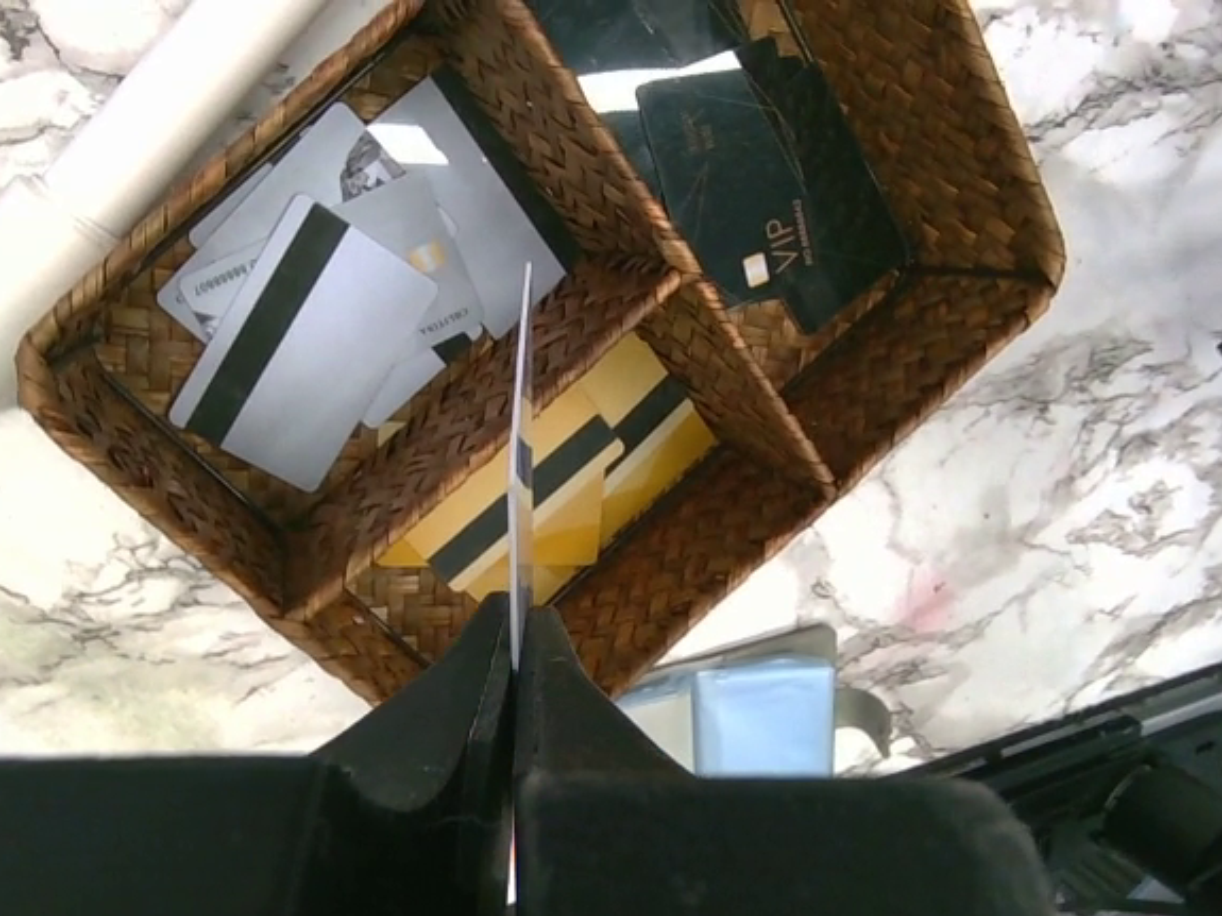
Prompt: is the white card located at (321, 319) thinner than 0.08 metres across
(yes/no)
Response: Yes.

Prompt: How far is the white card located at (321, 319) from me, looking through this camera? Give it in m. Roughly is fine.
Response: I'd estimate 0.28 metres.

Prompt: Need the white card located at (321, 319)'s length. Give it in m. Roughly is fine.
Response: Around 0.08 metres long.

